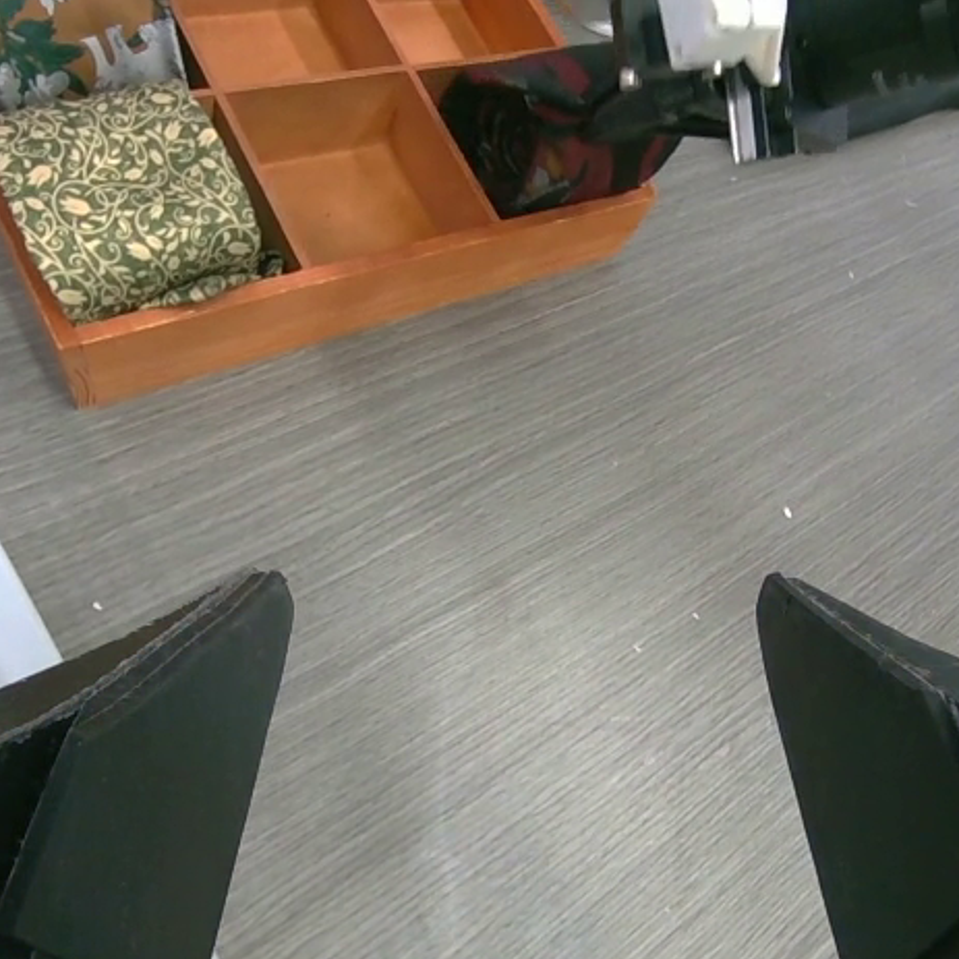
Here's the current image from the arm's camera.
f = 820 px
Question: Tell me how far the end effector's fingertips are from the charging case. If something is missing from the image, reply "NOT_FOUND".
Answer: NOT_FOUND

